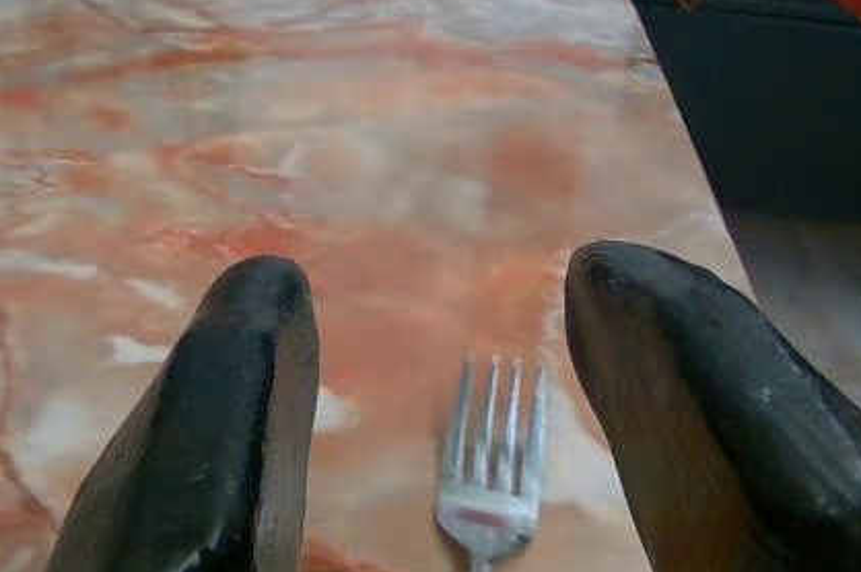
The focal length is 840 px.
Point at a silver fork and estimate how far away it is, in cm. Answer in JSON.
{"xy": [487, 511], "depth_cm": 19.3}
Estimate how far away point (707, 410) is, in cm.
6.8
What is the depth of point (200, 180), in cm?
33.9
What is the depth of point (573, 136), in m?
0.395
